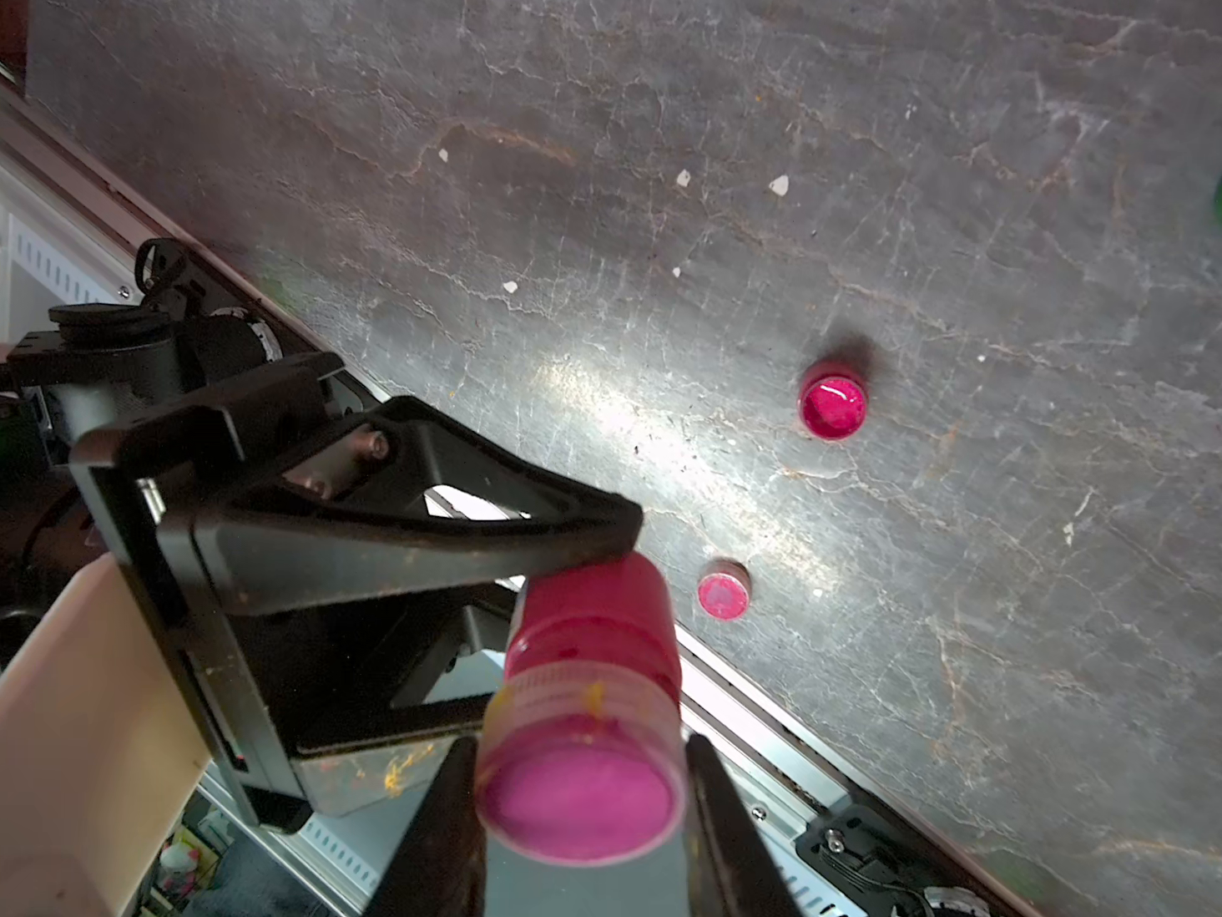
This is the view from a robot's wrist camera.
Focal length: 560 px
[request] Can you estimate how wide the pink lid actually is?
[reply] about 3.0 centimetres
[request] From the camera, how far is the pink lid?
[reply] about 8.2 centimetres
